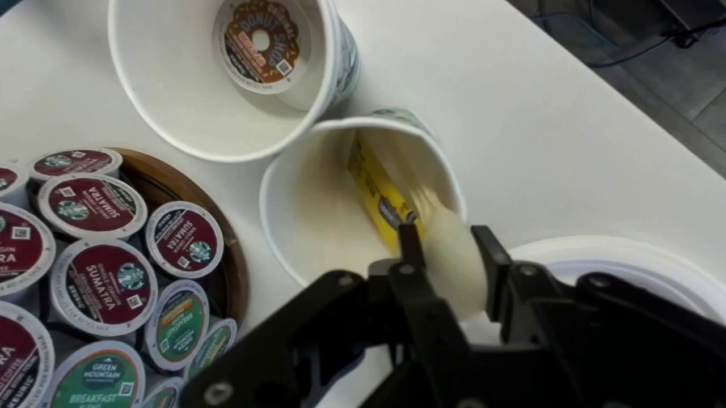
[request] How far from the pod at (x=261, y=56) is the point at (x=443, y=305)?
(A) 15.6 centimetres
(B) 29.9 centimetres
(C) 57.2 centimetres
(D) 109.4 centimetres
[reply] A
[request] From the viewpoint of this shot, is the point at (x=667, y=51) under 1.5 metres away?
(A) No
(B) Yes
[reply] B
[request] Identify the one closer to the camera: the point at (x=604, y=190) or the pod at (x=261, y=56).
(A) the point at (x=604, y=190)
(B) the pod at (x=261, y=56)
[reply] B
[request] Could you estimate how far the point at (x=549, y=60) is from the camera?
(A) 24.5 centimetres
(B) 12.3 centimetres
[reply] A
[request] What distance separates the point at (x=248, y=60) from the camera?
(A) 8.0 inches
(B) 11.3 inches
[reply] A
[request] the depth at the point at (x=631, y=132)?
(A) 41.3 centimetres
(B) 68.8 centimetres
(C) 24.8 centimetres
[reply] C
